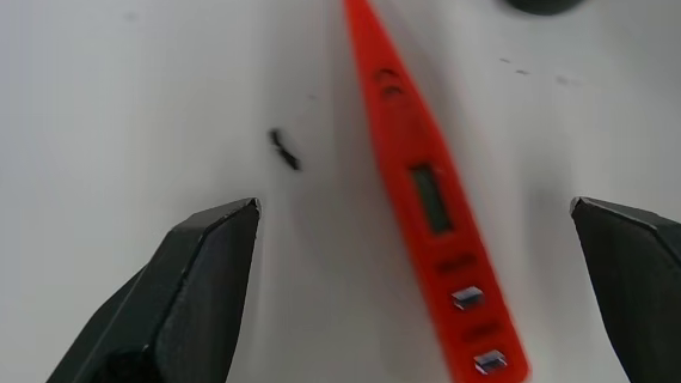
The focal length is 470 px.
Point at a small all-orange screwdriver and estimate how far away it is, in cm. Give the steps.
Position in the image: (423, 196)
Opposite edges: (382, 173), (446, 149)
Size in the image = √((446 − 382)² + (173 − 149)²) = 68 px
True size ≈ 1.6 cm
Depth = focal length × true size / size in the image = 470 × 1.6 / 68 = 11.1 cm
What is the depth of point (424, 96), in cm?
11.7
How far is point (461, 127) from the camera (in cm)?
11.7
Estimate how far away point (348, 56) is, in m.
0.121
